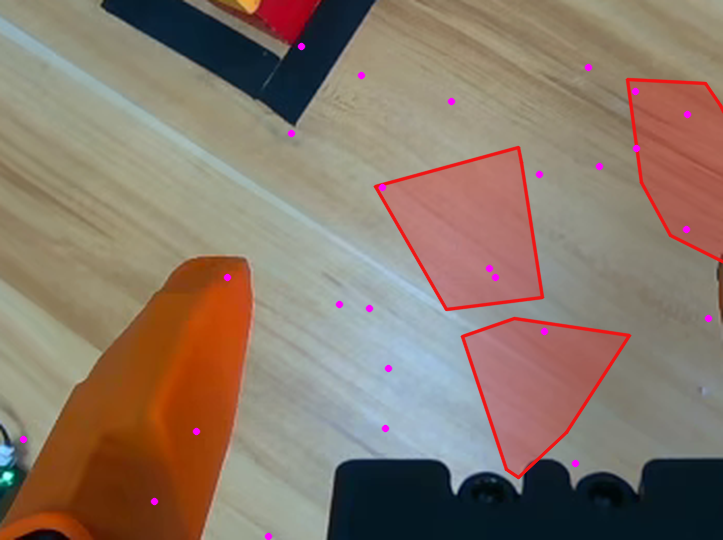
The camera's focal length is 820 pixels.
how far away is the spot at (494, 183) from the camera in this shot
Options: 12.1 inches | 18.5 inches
12.1 inches
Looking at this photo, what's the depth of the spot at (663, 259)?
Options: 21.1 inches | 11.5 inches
11.5 inches
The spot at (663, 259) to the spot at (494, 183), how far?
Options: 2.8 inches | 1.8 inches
2.8 inches
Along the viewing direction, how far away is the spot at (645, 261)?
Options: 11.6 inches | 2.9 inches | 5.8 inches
11.6 inches
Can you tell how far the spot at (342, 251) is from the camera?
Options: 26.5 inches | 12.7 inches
12.7 inches
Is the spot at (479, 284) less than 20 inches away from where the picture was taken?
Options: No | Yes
Yes
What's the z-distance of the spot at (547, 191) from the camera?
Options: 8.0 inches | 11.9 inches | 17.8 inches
11.9 inches
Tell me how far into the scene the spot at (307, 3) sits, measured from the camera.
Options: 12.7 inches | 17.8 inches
12.7 inches
